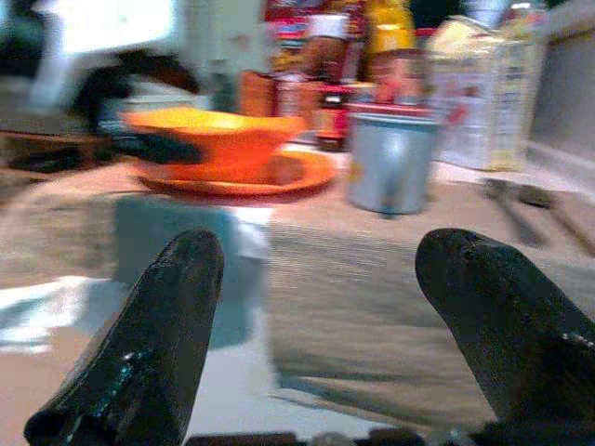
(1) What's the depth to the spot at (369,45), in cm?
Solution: 64.0 centimeters.
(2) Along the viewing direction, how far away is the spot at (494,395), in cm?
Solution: It's 7.8 centimeters away.
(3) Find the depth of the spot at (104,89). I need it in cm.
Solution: About 22.2 centimeters from the camera.
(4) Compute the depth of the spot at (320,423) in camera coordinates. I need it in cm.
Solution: That's 36.9 centimeters.
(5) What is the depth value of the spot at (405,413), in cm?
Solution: It's about 32.9 centimeters away.
